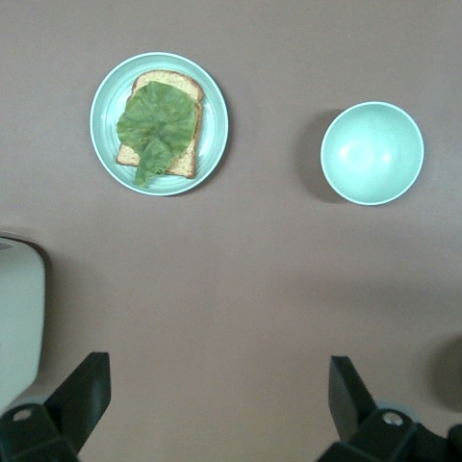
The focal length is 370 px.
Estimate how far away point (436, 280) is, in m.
0.57
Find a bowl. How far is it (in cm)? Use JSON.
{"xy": [372, 154], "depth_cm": 53.7}
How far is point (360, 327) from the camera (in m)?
0.58
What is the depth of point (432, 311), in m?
0.57
